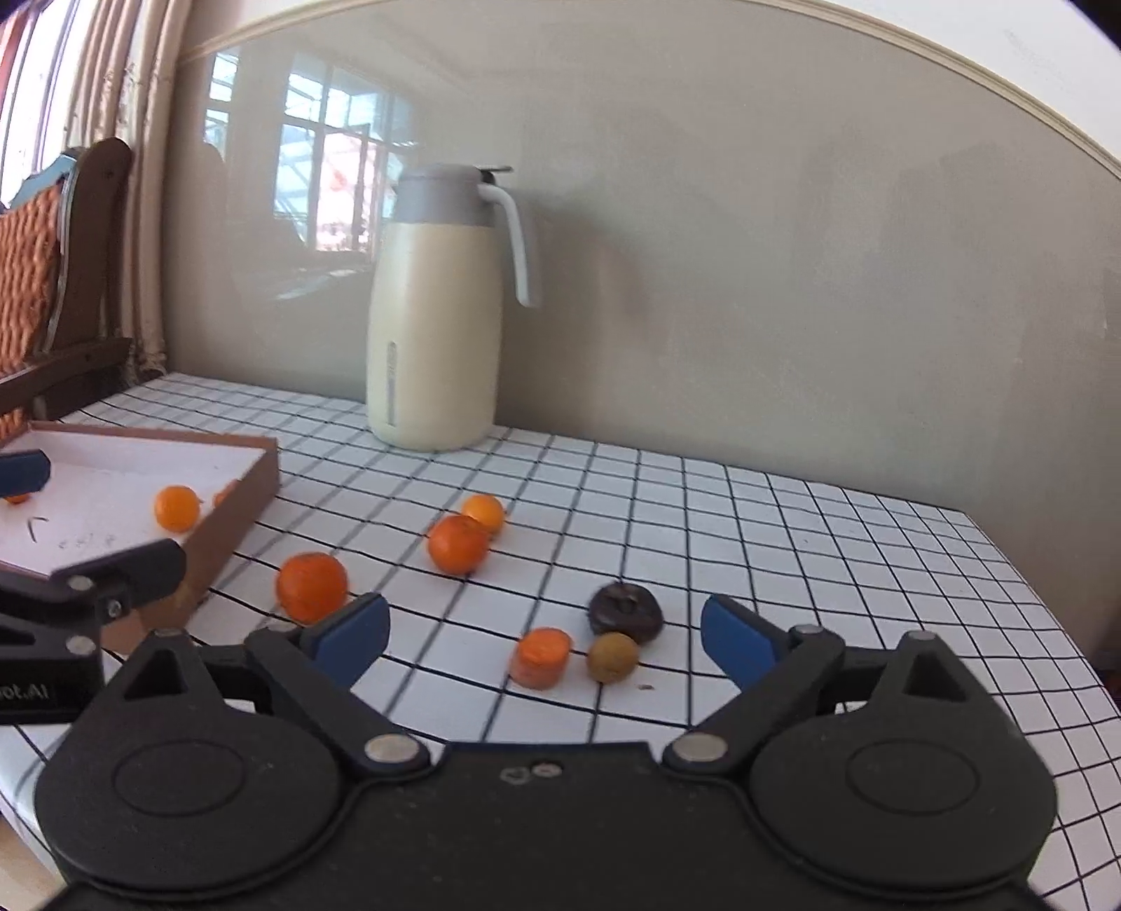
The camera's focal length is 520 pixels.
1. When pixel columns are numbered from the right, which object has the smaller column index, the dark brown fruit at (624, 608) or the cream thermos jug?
The dark brown fruit
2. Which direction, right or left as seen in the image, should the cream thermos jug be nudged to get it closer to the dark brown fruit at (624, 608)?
Right
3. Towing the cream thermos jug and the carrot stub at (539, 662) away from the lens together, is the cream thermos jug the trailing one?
No
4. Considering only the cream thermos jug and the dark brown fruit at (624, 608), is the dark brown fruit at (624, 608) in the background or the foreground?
The foreground
